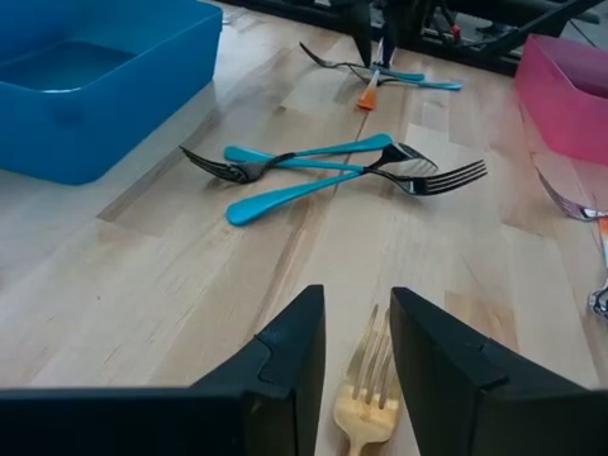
The all-gold fork at (x=365, y=380) vs the surface at (x=530, y=51), which is nearer the lens? Reply in plain English.
Comparing the all-gold fork at (x=365, y=380) and the surface at (x=530, y=51), the smaller distance from the camera belongs to the all-gold fork at (x=365, y=380).
Tell me the distance from the camera to the surface at (x=331, y=276). Answer in inches. Reply in plain English.
Along the camera's viewing axis, the surface at (x=331, y=276) is 9.7 in out.
Need depth of the surface at (x=498, y=22) from the camera. Answer in inches. Reply in plain English.
Looking through the camera, the surface at (x=498, y=22) is about 26.8 in away.
